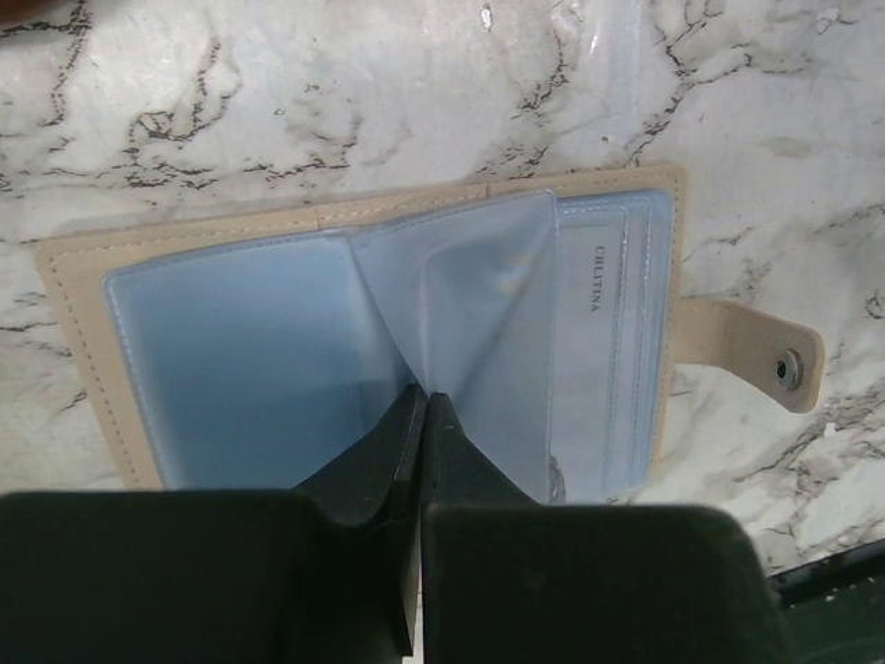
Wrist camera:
### How much is the width of the strap located at (754, 350) (cm)? No need to be exact.
Around 2 cm.

